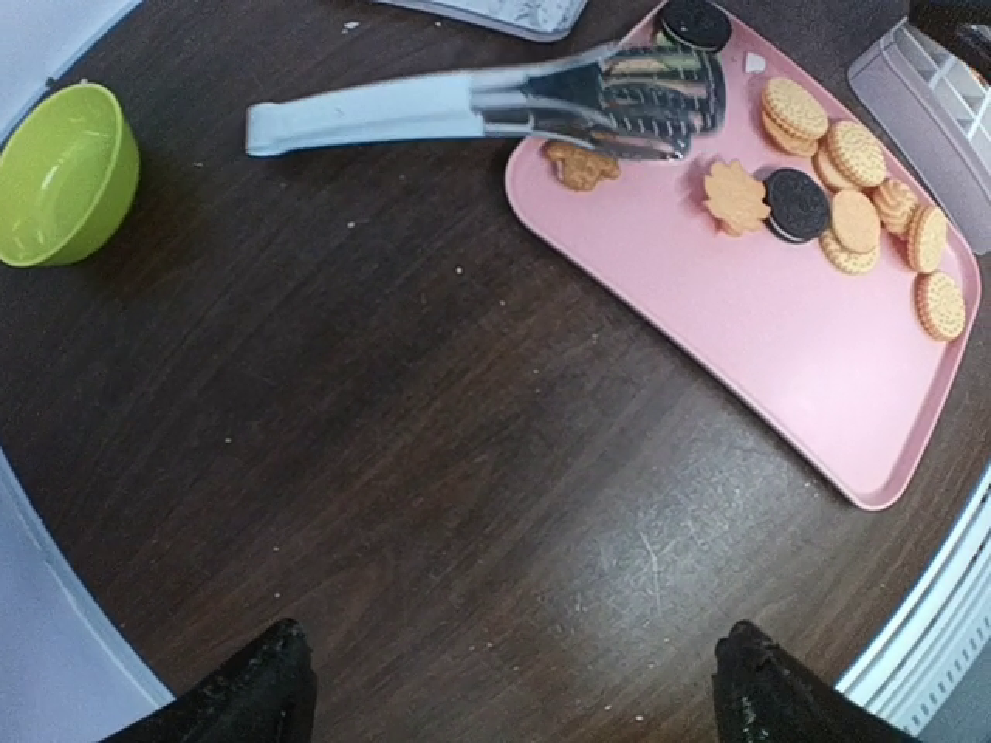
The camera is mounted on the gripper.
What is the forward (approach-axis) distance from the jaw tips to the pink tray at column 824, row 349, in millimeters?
192 millimeters.
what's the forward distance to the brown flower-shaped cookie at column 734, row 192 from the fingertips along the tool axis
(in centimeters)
21.6 centimeters.
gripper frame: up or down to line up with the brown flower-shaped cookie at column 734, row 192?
Up.
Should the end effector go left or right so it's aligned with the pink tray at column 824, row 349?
Right.
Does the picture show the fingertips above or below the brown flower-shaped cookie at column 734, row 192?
Below.
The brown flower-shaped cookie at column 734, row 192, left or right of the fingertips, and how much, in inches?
Right: 4.8 inches.
